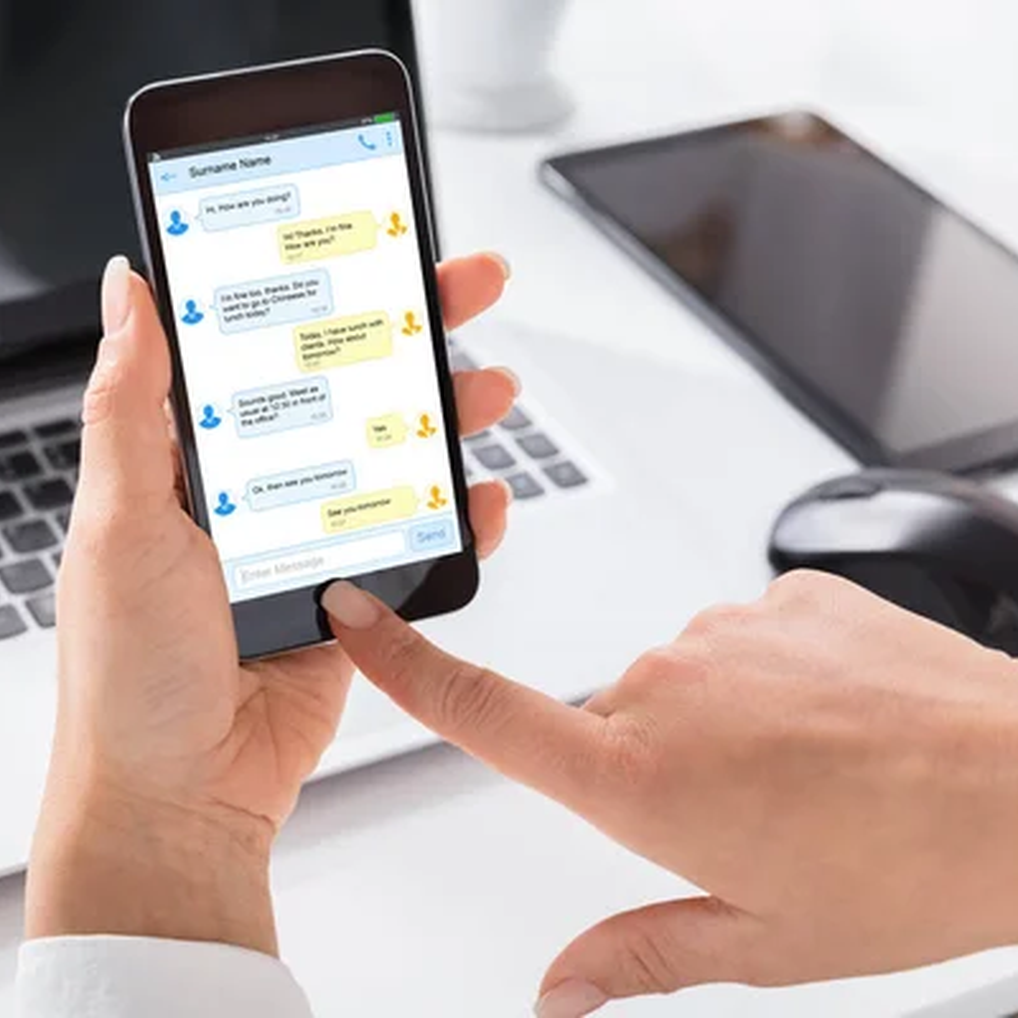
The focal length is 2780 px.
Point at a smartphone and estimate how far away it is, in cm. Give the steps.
Position in the image: (304, 337)
Opposite edges: (263, 67), (329, 637)
Size in the image = √((329 − 263)² + (637 − 67)²) = 574 px
True size ≈ 15.0 cm
Depth = focal length × true size / size in the image = 2780 × 15.0 / 574 = 72.6 cm
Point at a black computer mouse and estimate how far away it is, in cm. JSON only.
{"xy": [945, 556], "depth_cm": 79.4}
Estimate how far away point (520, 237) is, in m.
1.010
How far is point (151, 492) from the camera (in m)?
0.680
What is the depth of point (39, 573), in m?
0.821
